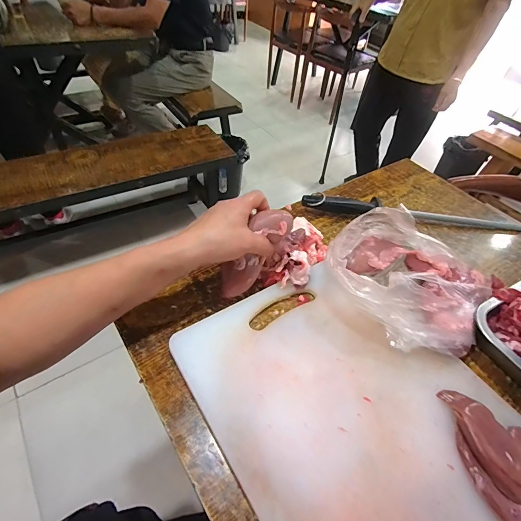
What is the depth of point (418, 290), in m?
0.383
